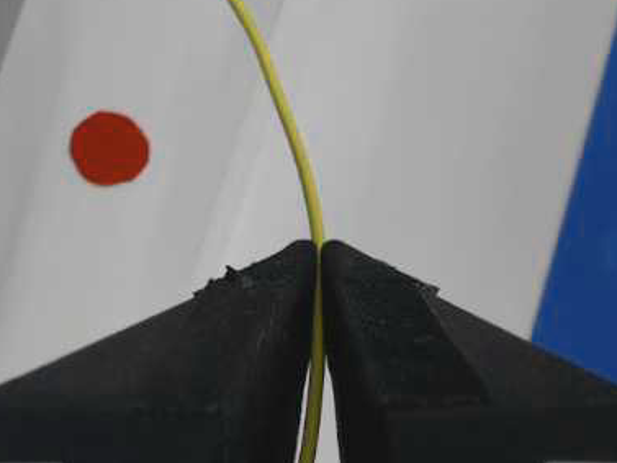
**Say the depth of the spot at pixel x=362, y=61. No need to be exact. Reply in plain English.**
The camera sees the spot at pixel x=362, y=61 at a depth of 26cm.

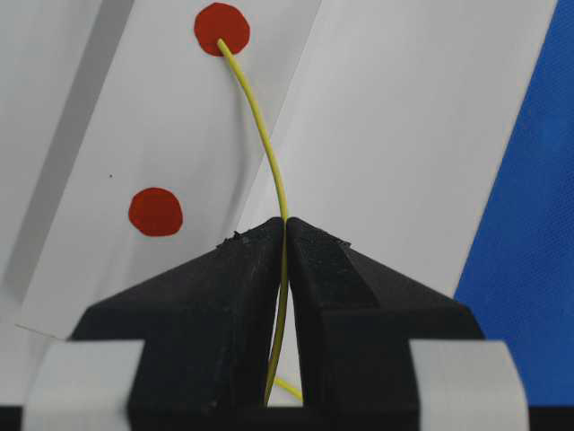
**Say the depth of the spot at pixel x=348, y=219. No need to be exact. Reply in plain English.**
The camera sees the spot at pixel x=348, y=219 at a depth of 21cm.

